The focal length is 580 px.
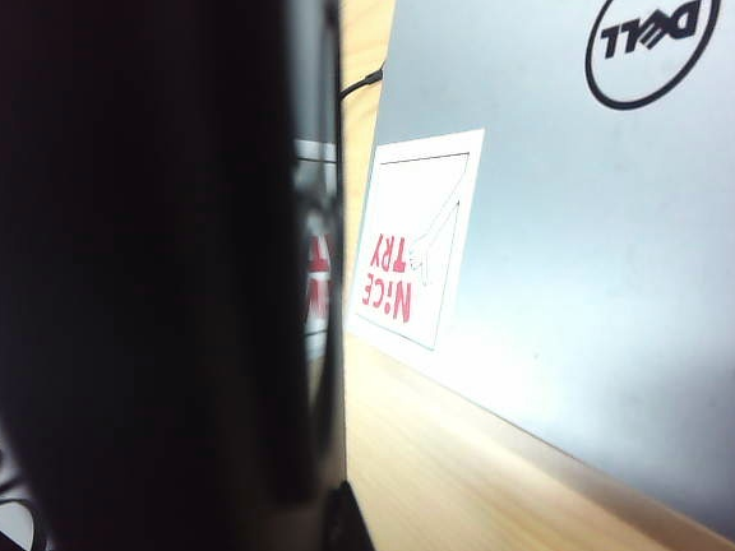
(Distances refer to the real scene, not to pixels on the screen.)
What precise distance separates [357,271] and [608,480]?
6.25 inches

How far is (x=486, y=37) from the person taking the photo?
21.7 cm

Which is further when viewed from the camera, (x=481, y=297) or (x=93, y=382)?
(x=481, y=297)

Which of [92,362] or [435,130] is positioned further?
[435,130]

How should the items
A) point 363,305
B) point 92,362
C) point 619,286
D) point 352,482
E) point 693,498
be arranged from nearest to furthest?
point 92,362, point 693,498, point 619,286, point 363,305, point 352,482

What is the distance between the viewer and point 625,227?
150mm

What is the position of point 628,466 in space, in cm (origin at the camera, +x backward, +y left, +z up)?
(-14.1, -6.3, -4.6)

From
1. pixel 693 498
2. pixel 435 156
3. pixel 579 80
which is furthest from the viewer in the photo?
pixel 435 156

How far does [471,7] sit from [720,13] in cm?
11.3

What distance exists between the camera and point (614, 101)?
0.158 meters

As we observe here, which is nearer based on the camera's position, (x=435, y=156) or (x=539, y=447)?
(x=539, y=447)

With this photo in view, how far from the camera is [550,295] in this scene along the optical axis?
171 millimetres

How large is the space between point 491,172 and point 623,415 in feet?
0.310

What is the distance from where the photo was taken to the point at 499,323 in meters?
0.190

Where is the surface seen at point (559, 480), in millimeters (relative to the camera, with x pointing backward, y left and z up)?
(-185, -61, -65)

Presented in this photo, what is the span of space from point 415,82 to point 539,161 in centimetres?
10.1

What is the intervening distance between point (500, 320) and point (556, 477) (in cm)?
5.3

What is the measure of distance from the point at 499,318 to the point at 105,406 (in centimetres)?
14.7

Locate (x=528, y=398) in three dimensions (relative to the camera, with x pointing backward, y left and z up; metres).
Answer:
(-0.174, -0.048, -0.037)

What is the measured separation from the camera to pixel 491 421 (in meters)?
0.218

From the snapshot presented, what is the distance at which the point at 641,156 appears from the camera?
5.85 inches

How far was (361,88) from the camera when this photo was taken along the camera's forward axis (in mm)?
376

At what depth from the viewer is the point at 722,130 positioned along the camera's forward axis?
0.130m
